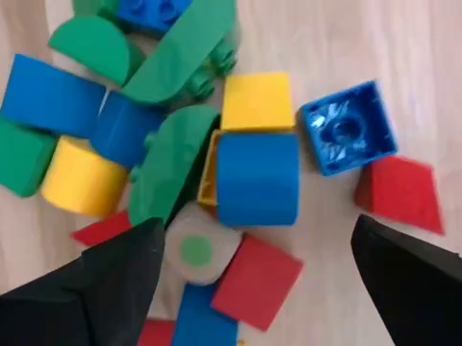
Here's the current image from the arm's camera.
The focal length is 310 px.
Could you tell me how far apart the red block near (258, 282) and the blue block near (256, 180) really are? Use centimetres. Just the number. 5.4
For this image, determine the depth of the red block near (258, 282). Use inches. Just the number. 5.6
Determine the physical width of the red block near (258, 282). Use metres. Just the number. 0.030
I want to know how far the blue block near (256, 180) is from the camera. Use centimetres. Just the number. 11.6
